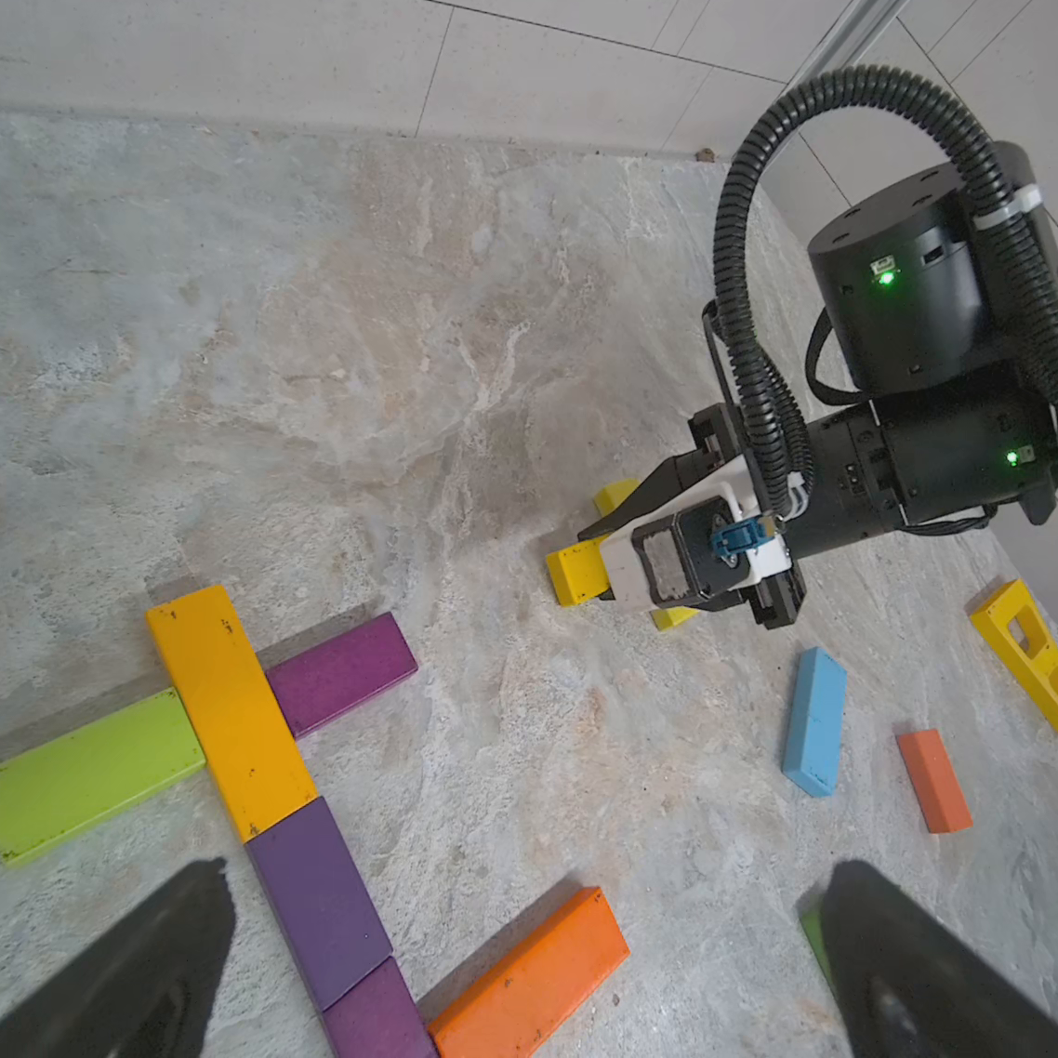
(1) Measure the width of the purple crossbar block at column 349, row 668 from the image. Report lengths in cm. Tell me briefly.
Solution: Around 2.8 centimetres, I'd say.
(2) How far away from the viewer does the purple crossbar block at column 349, row 668 sit in cm? Answer in a sentence.
Solution: It's roughly 26.0 centimetres from the lens.
